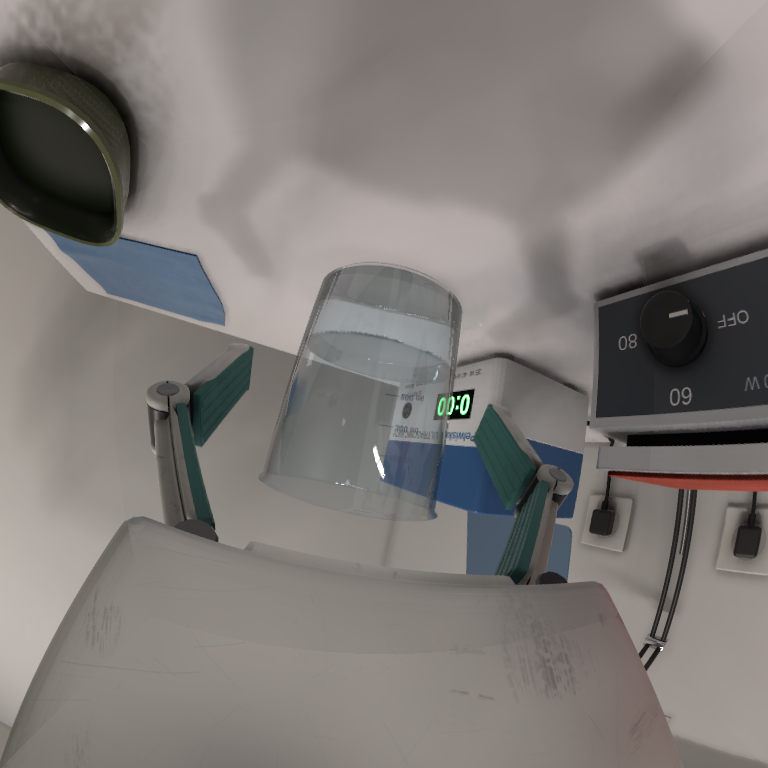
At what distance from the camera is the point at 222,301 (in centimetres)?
23.9

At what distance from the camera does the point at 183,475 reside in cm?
7.7

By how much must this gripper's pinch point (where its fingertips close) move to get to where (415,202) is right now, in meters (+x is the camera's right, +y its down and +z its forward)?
(0.018, -0.071, -0.065)

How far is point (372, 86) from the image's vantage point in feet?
0.209

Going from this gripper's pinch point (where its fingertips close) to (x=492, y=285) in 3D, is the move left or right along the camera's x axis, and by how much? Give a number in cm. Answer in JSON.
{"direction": "right", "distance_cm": 5.7}

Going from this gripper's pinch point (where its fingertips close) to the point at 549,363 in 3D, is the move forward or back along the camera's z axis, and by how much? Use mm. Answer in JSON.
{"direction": "forward", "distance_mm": 51}

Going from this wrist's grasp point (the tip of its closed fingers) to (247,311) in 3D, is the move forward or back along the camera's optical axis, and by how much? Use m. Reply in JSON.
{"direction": "forward", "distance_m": 0.080}

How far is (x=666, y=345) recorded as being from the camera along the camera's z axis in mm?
81

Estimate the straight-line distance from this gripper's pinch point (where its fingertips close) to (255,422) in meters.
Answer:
0.822

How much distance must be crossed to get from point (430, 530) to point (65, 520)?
1.063m

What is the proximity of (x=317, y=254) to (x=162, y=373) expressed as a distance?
0.876 meters

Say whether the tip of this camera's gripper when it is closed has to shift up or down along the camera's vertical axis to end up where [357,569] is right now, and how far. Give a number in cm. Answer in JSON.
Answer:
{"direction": "down", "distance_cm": 2.4}

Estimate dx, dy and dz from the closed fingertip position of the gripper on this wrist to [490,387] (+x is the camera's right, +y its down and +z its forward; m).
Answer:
(0.078, -0.007, 0.050)

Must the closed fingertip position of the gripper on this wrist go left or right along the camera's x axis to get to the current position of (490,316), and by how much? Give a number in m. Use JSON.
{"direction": "right", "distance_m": 0.066}

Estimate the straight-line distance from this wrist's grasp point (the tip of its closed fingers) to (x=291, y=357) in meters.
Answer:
0.845

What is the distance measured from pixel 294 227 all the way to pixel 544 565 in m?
0.159

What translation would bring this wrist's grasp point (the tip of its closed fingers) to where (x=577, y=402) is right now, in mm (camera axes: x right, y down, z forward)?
(166, 6, 79)

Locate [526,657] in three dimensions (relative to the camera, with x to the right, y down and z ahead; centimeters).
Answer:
(2.2, 4.2, 3.8)

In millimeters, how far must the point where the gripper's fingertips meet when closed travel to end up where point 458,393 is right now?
103

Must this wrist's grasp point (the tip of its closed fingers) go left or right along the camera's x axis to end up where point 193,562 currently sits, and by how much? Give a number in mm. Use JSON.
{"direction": "left", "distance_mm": 21}
